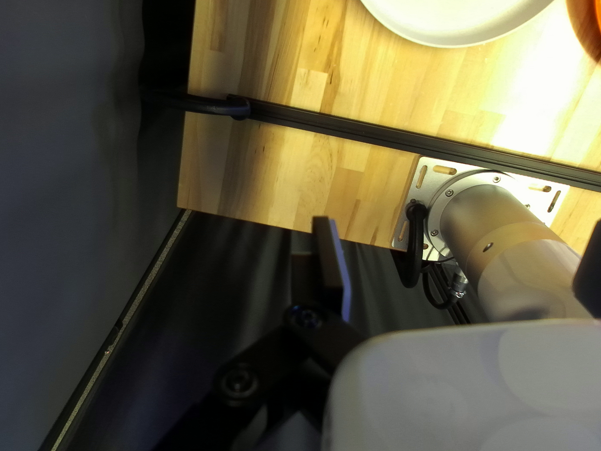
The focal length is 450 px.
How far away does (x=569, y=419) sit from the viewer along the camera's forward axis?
0.212 ft

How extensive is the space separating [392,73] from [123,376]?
22.93 inches

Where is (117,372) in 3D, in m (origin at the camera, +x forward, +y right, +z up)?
(0.685, -0.289, -0.233)

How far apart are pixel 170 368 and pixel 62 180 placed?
1.224ft

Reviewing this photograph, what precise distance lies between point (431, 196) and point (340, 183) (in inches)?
4.47

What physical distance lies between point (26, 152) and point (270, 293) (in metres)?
0.571

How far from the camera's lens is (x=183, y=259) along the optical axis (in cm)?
93.6

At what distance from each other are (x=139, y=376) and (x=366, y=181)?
0.465 m

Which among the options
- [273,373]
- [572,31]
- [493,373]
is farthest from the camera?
[572,31]

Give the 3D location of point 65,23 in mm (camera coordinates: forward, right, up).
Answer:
(419, -224, 193)

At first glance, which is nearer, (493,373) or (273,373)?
(493,373)

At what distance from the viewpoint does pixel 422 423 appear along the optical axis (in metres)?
0.065

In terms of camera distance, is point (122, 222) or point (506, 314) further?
point (122, 222)

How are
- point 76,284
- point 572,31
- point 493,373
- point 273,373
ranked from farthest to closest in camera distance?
point 76,284
point 572,31
point 273,373
point 493,373

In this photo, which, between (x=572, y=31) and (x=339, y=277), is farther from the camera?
(x=572, y=31)

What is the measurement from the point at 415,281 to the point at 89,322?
0.461 m

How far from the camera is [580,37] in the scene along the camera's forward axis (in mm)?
487

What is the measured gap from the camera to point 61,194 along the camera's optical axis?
1.559 feet

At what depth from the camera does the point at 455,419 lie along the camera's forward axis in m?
0.065

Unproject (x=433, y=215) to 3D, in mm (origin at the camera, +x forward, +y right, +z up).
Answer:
(565, 164, 12)

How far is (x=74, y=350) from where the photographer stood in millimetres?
597

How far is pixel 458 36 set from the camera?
1.564 ft

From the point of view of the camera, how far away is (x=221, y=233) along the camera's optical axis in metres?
1.034
